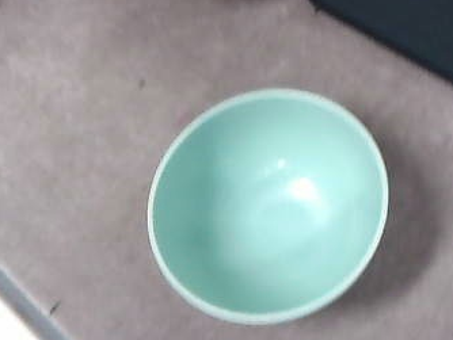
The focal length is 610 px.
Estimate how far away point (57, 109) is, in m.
0.431
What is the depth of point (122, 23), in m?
0.438
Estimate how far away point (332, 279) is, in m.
0.310
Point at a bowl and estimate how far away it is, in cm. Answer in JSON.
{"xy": [267, 211], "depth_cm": 35.7}
